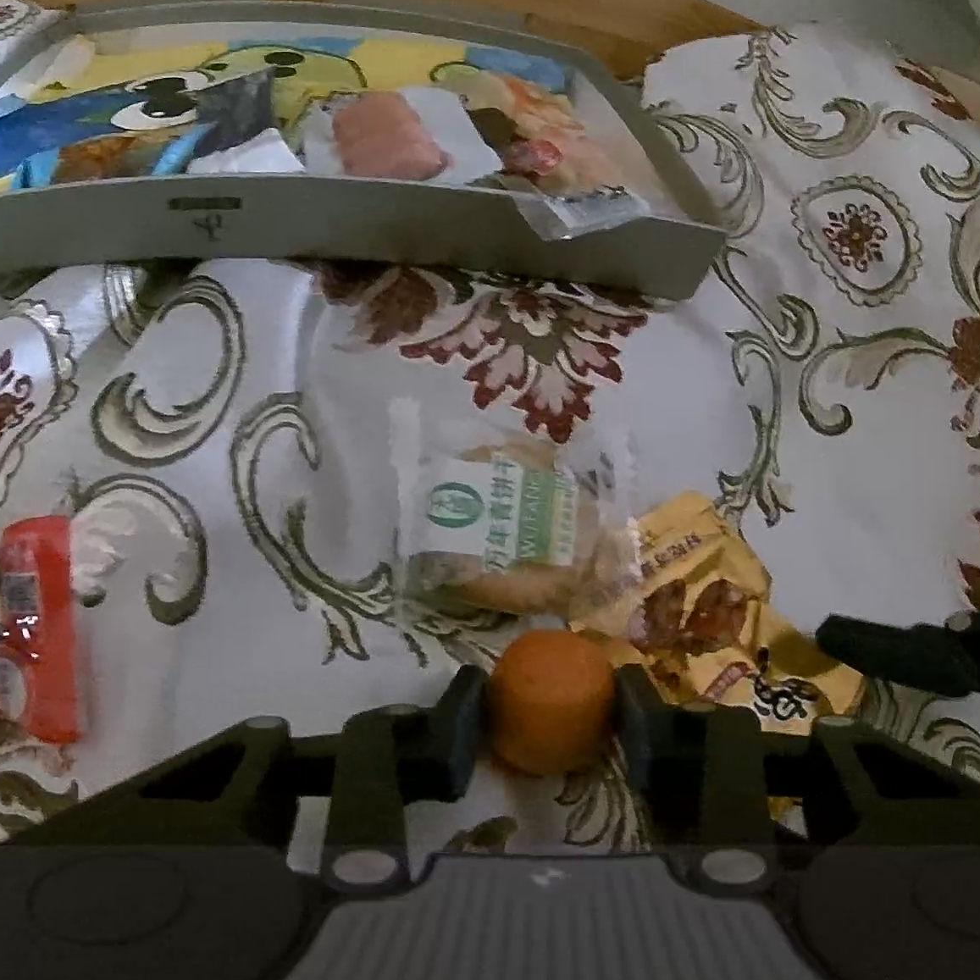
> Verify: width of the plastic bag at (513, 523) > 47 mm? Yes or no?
yes
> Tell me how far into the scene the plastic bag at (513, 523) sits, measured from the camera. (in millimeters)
Somewhere near 169 mm.
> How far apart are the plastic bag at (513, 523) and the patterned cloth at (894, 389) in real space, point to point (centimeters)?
Estimated: 17.4 cm.
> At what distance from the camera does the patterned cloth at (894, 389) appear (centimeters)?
The patterned cloth at (894, 389) sits about 22.9 cm away.
